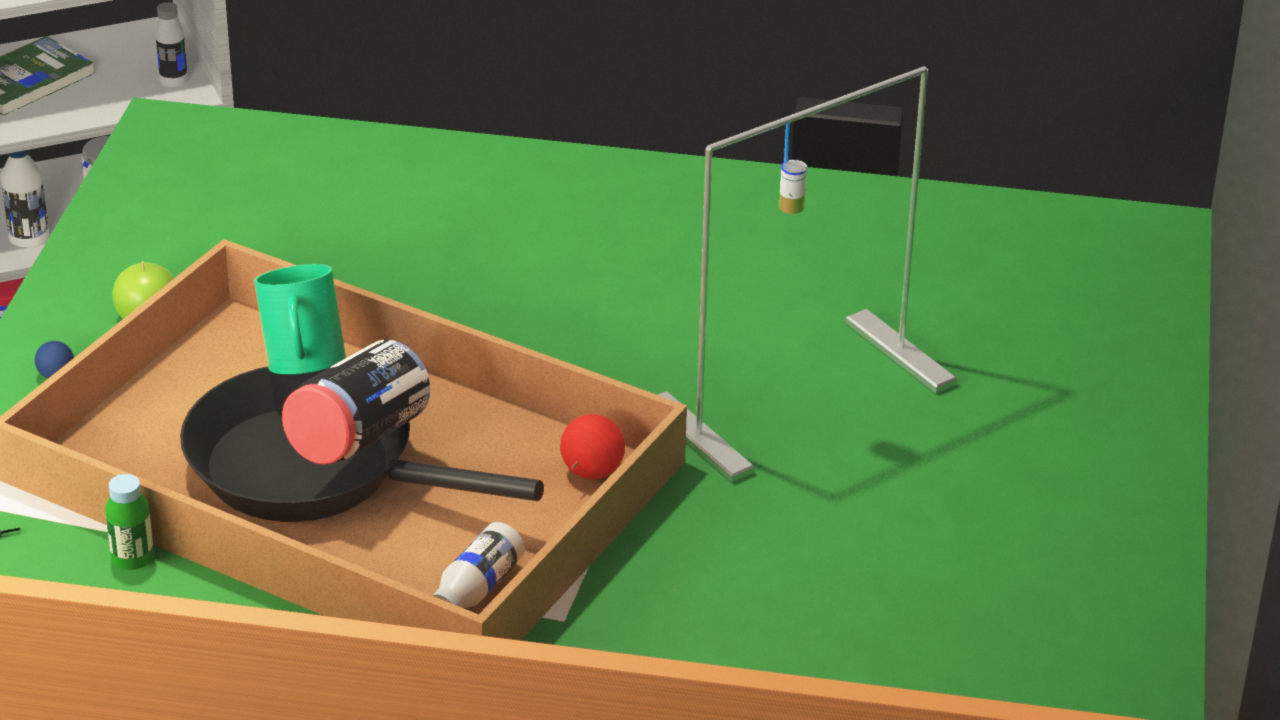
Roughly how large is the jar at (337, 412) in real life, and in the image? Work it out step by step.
Real size ≈ 16.4 cm
Endpoints: (289, 440), (422, 365)
Size in pixels = √((422 - 289)² + (440 - 365)²) = 153 px
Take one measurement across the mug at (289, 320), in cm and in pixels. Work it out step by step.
Real size ≈ 8.1 cm
Endpoints: (262, 325), (338, 312)
Size in pixels = √((338 - 262)² + (325 - 312)²) = 77 px
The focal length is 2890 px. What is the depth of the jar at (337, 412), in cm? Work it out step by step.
Distance = focal length × real size / size in pixels = 2890 × 16.4 / 153 = 309.8 cm
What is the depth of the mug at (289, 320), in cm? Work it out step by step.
Distance = focal length × real size / size in pixels = 2890 × 8.1 / 77 = 304.0 cm
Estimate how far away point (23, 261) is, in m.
4.37
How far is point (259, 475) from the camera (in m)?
3.03
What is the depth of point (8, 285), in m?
4.51
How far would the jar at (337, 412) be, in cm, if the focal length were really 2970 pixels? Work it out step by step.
Distance = focal length × real size / size in pixels = 2970 × 16.4 / 153 = 318.4 cm
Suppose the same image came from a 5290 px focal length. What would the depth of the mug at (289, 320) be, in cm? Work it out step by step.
Distance = focal length × real size / size in pixels = 5290 × 8.1 / 77 = 556.5 cm
